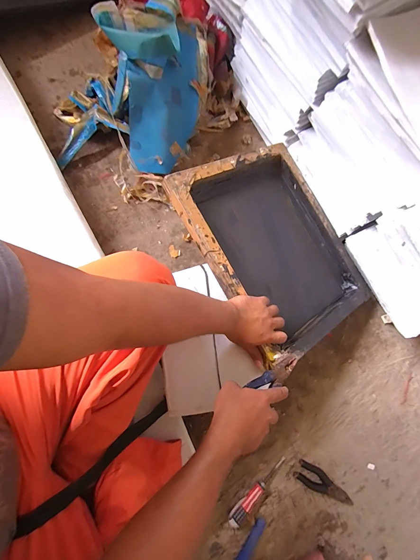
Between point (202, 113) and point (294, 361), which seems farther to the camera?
point (202, 113)

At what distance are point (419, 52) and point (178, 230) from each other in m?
0.55

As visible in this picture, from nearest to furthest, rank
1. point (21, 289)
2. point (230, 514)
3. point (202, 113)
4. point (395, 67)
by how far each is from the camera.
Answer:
point (21, 289) → point (395, 67) → point (230, 514) → point (202, 113)

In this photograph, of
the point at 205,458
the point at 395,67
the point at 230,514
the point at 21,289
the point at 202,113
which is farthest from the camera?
the point at 202,113

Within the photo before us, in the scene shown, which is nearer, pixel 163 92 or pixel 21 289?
pixel 21 289

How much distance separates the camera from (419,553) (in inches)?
24.43

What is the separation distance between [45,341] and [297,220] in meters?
0.62

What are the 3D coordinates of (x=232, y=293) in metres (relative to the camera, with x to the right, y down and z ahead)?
(0.043, 0.026, 0.536)

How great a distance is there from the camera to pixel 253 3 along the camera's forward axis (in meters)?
0.56

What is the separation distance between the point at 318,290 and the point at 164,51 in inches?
23.94

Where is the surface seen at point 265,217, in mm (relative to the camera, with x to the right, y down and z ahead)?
(135, -152, 666)

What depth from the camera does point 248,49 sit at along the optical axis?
0.65m

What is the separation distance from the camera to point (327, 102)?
0.57 meters

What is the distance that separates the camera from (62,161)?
2.251 ft

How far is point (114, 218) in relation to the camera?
2.304 feet

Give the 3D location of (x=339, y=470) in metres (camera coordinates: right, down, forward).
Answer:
(0.310, 0.459, 0.658)

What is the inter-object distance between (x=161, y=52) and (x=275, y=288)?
542 millimetres

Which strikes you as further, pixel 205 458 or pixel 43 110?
pixel 43 110

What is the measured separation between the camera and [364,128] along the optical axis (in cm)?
52.2

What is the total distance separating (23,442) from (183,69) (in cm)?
77.9

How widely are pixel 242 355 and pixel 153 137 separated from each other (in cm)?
53.9

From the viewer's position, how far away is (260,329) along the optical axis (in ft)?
1.65

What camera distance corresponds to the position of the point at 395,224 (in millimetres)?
525
